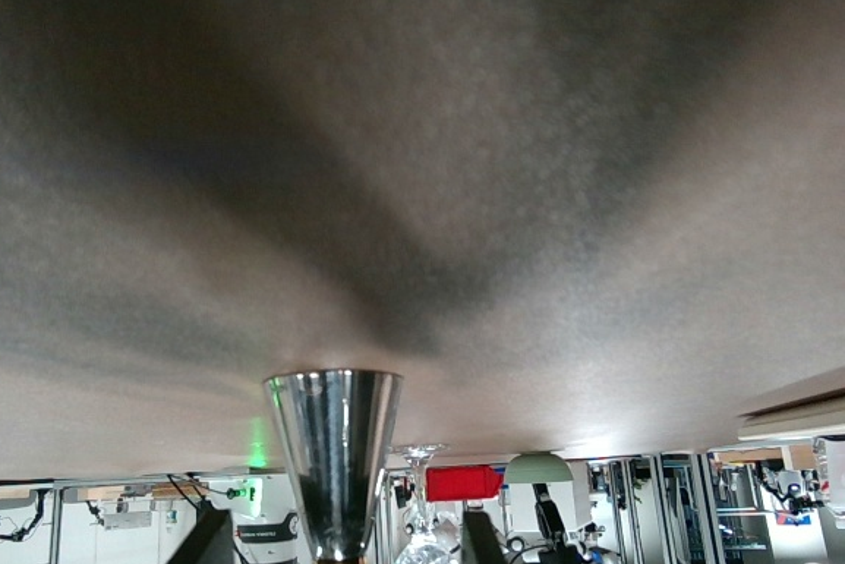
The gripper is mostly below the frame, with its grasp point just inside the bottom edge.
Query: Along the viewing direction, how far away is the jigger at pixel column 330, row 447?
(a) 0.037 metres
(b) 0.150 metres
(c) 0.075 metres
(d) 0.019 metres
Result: (b)
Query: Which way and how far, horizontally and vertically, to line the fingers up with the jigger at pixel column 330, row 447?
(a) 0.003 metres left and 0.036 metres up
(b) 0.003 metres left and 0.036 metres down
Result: (a)
